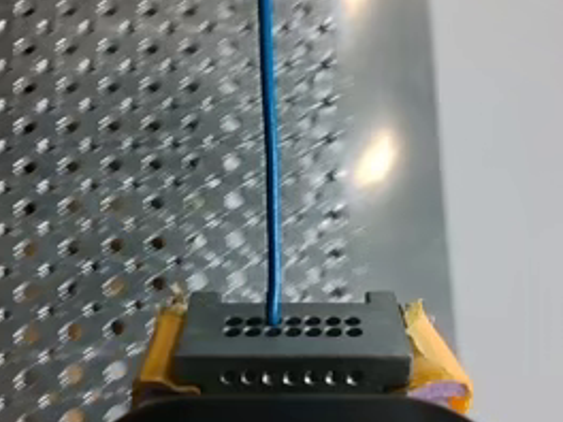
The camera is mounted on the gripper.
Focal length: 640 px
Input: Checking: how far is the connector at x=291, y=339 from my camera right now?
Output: Roughly 11.0 cm from the viewpoint.
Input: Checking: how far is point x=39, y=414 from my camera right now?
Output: Roughly 29.3 cm from the viewpoint.
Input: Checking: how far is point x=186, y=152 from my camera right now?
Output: Roughly 32.4 cm from the viewpoint.
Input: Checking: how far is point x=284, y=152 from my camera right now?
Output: Roughly 33.2 cm from the viewpoint.
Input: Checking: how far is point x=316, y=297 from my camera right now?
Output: Roughly 32.1 cm from the viewpoint.
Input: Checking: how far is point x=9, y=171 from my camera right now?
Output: Roughly 31.0 cm from the viewpoint.
